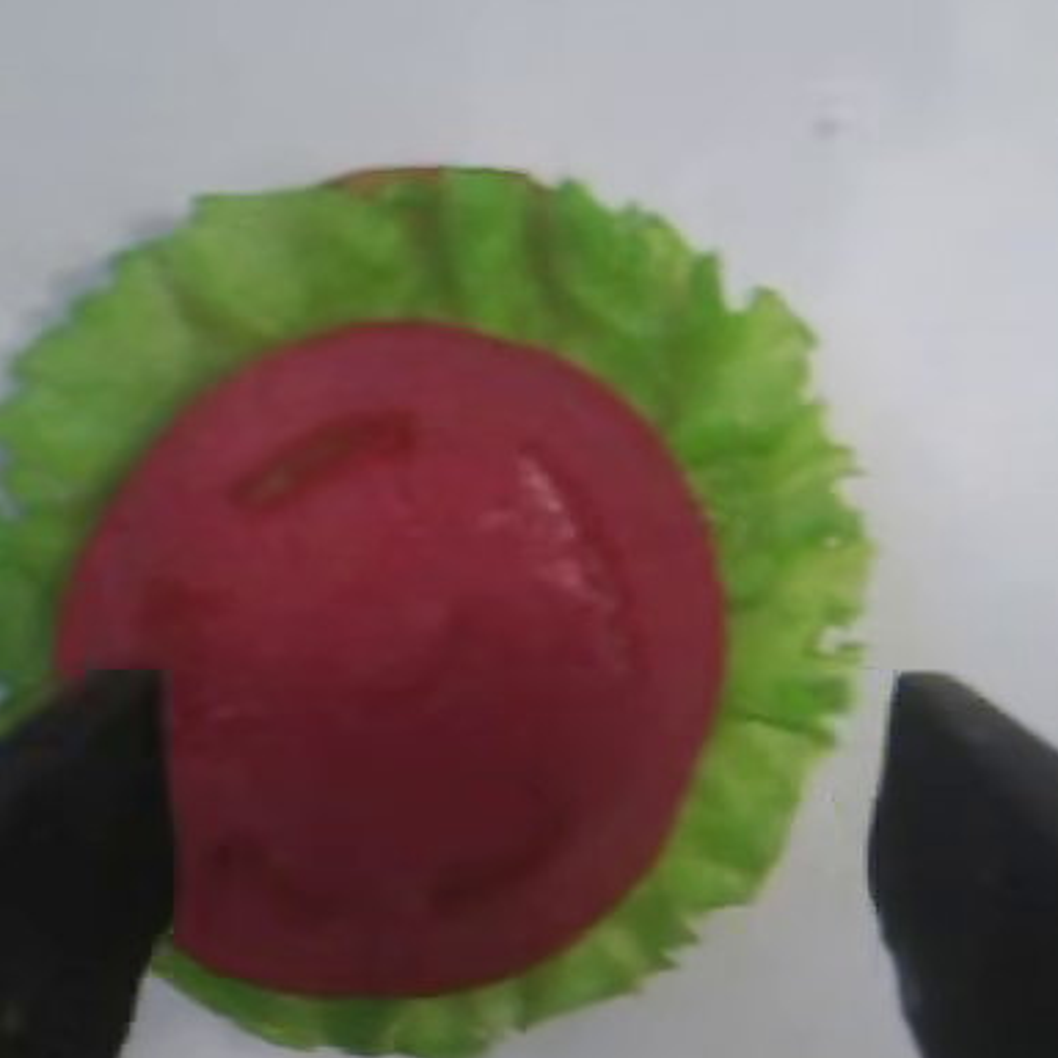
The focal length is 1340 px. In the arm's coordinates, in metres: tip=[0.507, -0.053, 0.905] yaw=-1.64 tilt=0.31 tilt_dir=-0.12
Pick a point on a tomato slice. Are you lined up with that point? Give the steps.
Tomato slice: at (395, 648)
Going straight down, the gripper lands at: (523, 701)
Offset right in the image ≈ -0.014 m
Offset up in the image ≈ 0.006 m
Image right, in the arm's axes = (cos(yaw), sin(yaw)) = (cos(-1.64), sin(-1.64)) = (-0.069, -0.998)
Image up, in the arm's axes = (-sin(yaw), cos(yaw)) = (0.998, -0.069)
Move = offset right × image right + offset up × image up = -0.014 × (-0.069, -0.998) + 0.006 × (0.998, -0.069) = (0.007, 0.014) m
New position = tip + move = (0.507, -0.053) + (0.007, 0.014) = (0.514, -0.039) m
Length of the move = √(0.007² + 0.014²) = 0.016 m
Lined up (within 0.02 m)? 0.016 < 0.02, so yes
